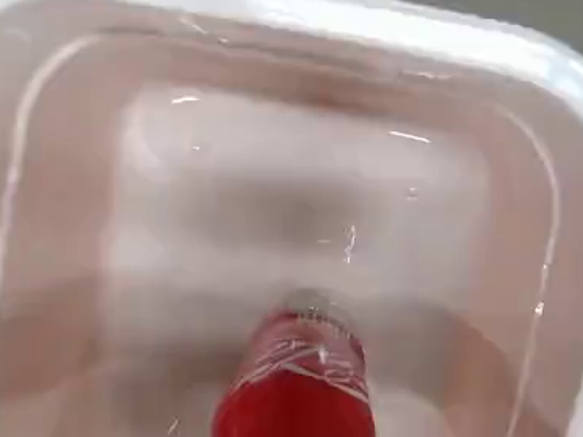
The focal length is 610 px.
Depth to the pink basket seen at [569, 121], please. Approximately 6.8 inches.
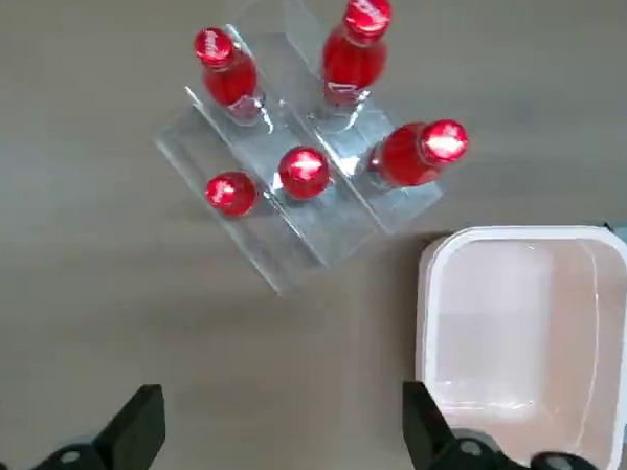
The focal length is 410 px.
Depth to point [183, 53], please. Approximately 22.3 inches.
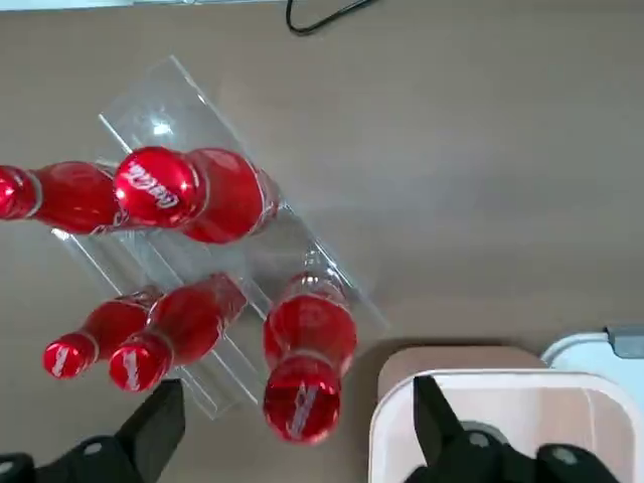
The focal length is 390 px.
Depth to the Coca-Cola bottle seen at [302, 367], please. Approximately 5.6 inches.
